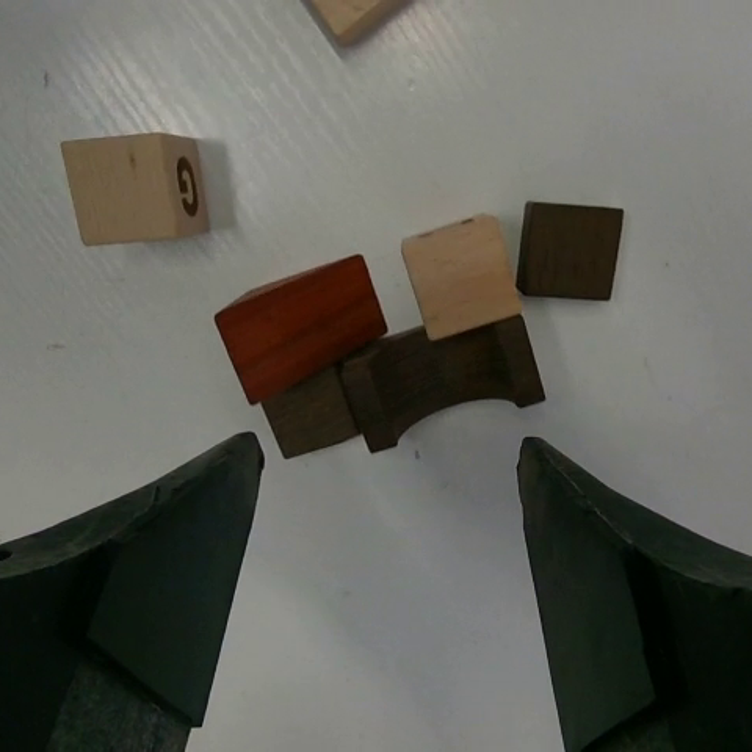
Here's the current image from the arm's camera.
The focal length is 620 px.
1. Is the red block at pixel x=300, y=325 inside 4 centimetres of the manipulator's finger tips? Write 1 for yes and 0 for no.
0
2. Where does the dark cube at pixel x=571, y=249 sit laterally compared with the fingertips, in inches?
2.2 inches to the right.
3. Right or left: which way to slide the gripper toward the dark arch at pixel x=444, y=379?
Right.
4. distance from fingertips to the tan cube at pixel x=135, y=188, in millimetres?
106 millimetres.
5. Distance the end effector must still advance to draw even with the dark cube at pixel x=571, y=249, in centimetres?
7.4 centimetres.
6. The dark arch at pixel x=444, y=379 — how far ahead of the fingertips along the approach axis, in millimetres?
53 millimetres.
